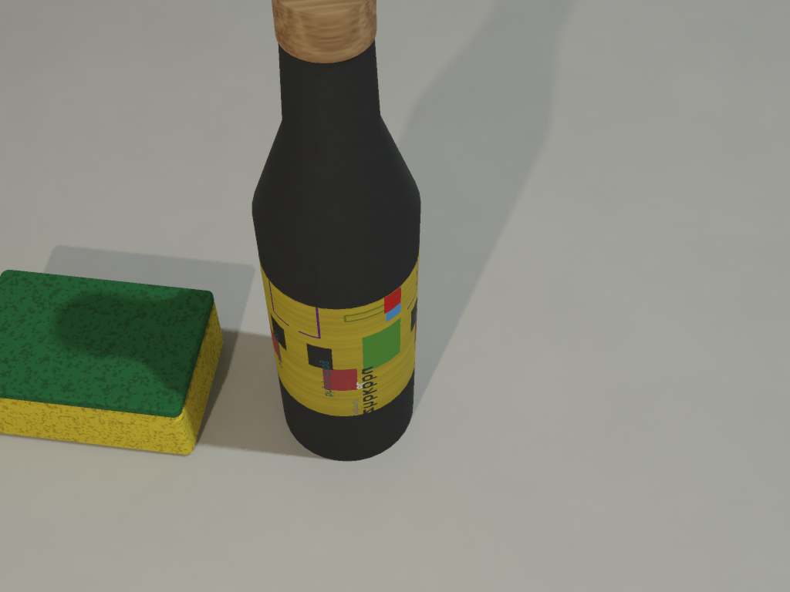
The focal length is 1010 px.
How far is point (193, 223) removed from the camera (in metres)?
0.536

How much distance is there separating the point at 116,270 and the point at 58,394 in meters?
0.106

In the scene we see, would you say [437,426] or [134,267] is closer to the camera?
[437,426]

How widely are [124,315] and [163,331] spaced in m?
0.021

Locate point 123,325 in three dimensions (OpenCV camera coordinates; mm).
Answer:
(-120, 13, 447)

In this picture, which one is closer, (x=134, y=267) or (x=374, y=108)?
(x=374, y=108)

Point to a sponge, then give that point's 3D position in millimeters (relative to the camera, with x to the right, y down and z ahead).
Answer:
[106, 361], at (-124, 28, 436)

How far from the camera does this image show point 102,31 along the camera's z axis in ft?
2.066

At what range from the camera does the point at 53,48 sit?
2.034 ft

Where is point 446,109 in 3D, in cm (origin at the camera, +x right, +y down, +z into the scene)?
(3.0, -10.9, 59.0)

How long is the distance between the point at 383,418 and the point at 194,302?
0.333ft

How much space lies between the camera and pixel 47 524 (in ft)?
1.421

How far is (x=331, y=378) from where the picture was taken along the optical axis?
39.7cm

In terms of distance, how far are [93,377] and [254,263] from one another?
0.117m

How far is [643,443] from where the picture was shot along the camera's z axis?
0.458 metres

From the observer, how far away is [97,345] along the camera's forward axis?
0.441 metres

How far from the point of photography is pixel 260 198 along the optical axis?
34.8cm
